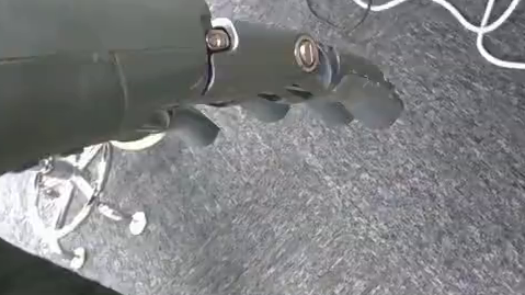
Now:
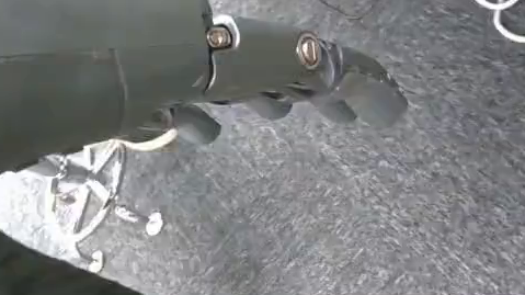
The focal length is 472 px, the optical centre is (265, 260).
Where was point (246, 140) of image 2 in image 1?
[231, 145]
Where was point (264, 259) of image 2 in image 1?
[245, 263]
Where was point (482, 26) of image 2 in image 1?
[465, 48]
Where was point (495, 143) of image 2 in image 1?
[472, 162]
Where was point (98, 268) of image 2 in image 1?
[79, 264]
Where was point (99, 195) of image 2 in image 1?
[83, 191]
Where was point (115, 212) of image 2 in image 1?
[99, 209]
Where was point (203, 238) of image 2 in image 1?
[185, 240]
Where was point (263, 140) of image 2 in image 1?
[249, 146]
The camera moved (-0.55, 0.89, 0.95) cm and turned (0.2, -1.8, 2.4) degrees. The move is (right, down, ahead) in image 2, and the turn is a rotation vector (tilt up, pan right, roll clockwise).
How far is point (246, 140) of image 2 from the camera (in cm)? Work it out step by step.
In image 1: (231, 145)
Lens distortion: small
Without the rotation = (231, 145) rotated by (-0.2, 1.8, -2.4) degrees = (241, 148)
Parallax in y = 148 - 140 = 8 px, too small to triangulate
Depth ≈ 70.6 cm
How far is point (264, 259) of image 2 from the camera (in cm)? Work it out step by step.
In image 1: (245, 263)
Lens distortion: small
Without the rotation = (245, 263) rotated by (-0.2, 1.8, -2.4) degrees = (260, 265)
Parallax in y = 265 - 259 = 6 px, too small to triangulate
Depth ≈ 63.7 cm
